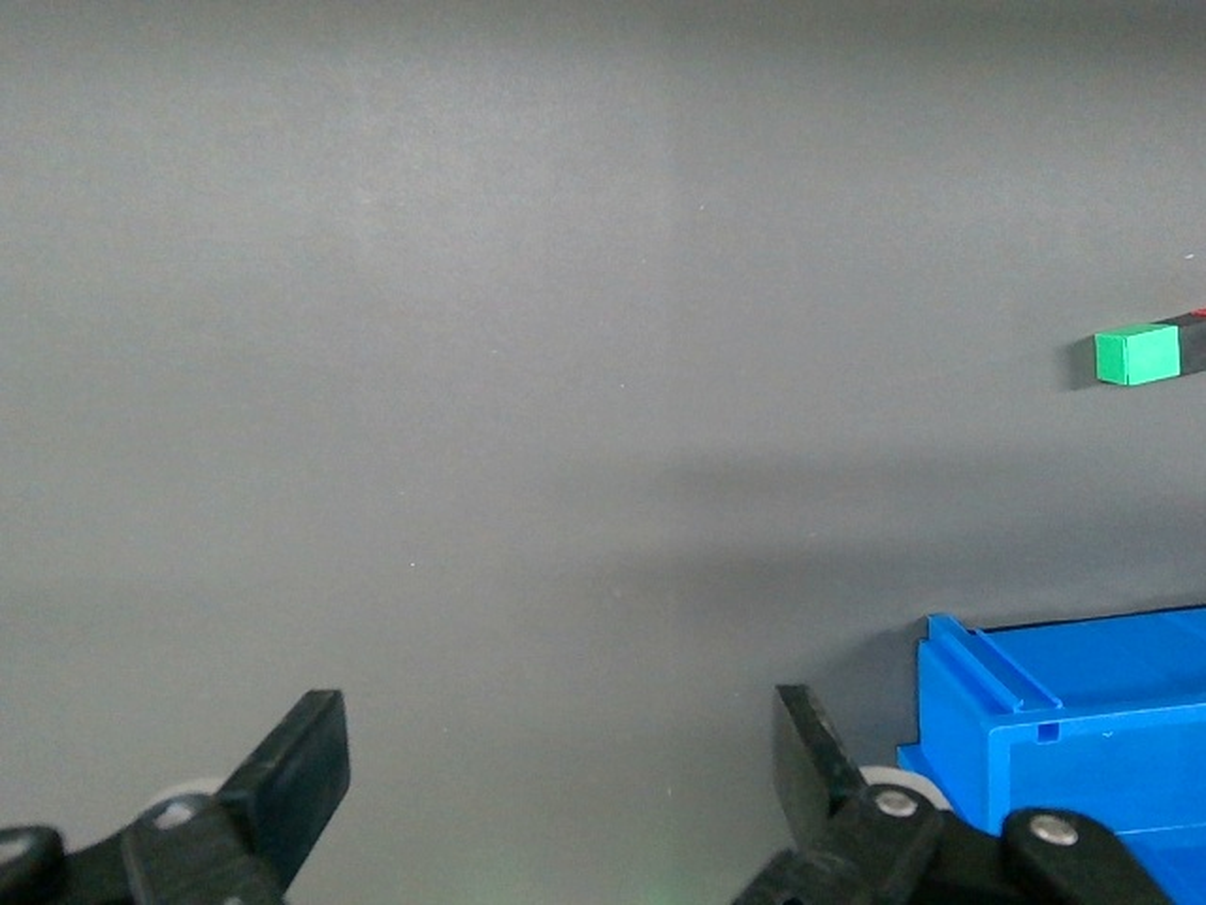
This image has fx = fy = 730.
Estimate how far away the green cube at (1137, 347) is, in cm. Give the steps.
Real span ~ 4.3 cm
Opposite edges: (1136, 325), (1140, 383)
Apparent span = sqrt((1140 - 1136)**2 + (383 - 325)**2) = 58 px
Distance = focal length * real span / apparent span = 730 * 4.3 / 58 = 54.1 cm
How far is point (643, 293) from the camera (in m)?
0.524
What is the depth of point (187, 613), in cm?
57.2
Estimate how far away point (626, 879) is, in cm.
62.6
